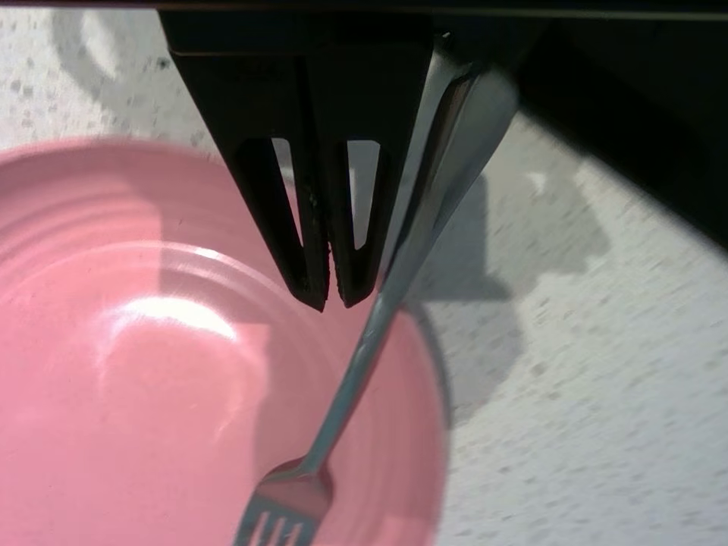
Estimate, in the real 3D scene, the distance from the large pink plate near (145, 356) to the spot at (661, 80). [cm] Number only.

20.2

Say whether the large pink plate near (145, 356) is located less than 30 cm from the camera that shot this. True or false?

True

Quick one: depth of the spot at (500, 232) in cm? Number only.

17.8

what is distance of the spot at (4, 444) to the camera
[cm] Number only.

16.3

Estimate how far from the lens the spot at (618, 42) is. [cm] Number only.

17.0

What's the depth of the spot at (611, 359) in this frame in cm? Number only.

18.1

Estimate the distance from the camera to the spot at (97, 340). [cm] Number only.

15.8

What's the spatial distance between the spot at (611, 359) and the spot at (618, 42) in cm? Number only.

11.6

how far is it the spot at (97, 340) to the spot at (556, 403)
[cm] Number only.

16.0

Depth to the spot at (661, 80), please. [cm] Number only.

17.2

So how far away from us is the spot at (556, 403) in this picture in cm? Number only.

18.1

